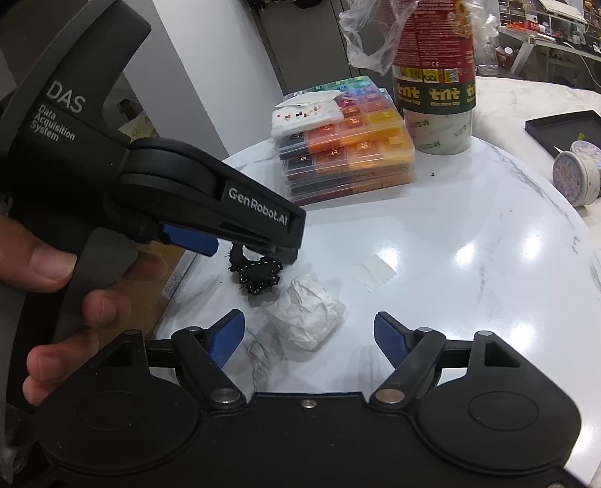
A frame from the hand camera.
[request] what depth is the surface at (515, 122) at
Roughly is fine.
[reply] Maybe 68 cm.
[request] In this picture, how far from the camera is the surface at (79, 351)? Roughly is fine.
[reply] Roughly 8 cm.
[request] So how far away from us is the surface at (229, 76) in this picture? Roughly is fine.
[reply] Roughly 101 cm from the viewpoint.
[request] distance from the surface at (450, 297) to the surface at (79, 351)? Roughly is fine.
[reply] I get 22 cm.
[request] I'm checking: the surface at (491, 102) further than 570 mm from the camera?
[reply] Yes
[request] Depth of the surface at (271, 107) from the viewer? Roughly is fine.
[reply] Roughly 146 cm.
